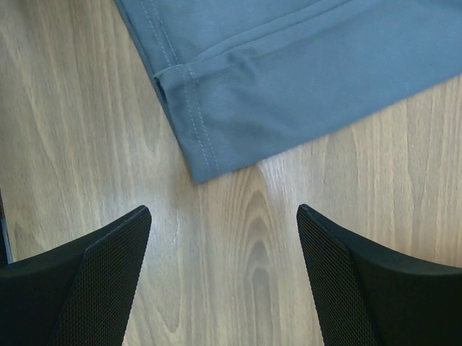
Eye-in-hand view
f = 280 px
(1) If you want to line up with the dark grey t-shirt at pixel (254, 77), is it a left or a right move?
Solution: right
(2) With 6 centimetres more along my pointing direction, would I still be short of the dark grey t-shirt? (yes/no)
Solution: yes
